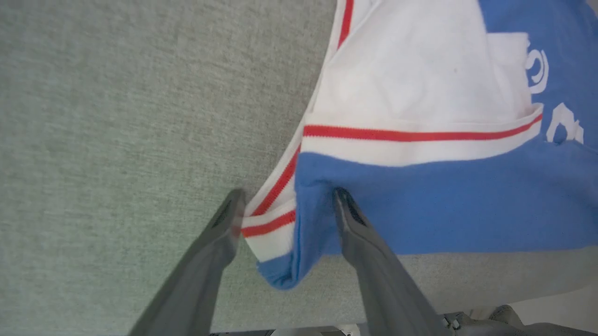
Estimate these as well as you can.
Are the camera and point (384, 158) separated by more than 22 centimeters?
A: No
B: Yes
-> A
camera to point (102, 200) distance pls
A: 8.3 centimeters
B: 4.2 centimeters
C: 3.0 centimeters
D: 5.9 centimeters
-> A
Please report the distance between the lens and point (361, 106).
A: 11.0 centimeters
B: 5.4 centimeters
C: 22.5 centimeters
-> A
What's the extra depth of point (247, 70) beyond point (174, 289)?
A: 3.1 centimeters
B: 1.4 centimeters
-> A
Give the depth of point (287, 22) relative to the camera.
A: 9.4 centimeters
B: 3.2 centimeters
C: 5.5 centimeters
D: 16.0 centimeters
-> A
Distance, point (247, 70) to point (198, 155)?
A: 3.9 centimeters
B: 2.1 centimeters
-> A
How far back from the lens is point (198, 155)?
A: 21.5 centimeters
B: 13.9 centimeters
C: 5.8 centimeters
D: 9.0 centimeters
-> D
